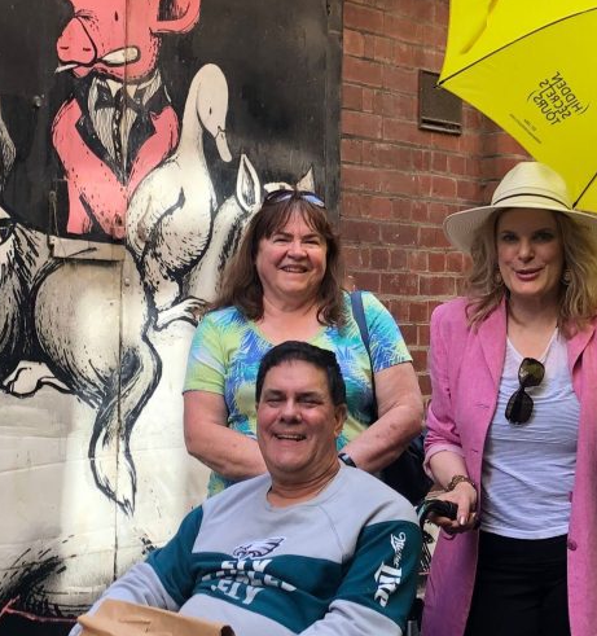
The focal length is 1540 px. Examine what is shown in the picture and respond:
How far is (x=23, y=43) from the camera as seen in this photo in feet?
15.9

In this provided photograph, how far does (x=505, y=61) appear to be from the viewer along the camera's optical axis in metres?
3.66

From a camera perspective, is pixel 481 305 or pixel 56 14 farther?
pixel 56 14

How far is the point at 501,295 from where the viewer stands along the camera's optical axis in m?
3.75

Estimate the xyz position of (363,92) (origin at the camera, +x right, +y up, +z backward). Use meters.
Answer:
(0.26, 0.90, -6.31)

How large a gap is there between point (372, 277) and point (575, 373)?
9.17 feet

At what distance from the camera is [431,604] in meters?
3.73

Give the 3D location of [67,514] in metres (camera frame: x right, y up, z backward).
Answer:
(-0.74, -0.63, -4.92)

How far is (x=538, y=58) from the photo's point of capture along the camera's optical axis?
11.9 feet

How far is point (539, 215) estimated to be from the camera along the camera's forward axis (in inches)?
141

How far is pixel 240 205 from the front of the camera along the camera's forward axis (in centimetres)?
567

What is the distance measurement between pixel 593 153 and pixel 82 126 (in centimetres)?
198

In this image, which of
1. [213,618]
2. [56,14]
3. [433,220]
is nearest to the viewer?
[213,618]

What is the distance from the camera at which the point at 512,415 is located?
3606 mm

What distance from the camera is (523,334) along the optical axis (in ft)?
12.1

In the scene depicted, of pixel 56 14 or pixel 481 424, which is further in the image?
pixel 56 14

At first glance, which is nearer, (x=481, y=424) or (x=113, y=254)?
(x=481, y=424)

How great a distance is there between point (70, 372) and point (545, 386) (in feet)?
6.17

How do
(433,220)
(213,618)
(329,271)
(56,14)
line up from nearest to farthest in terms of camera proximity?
(213,618) → (329,271) → (56,14) → (433,220)

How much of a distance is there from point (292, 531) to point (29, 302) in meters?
1.83

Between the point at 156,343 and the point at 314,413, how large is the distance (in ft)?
6.85

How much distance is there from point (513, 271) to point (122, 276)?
189 cm

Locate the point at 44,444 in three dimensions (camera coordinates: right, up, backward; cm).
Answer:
(-80, -40, -485)
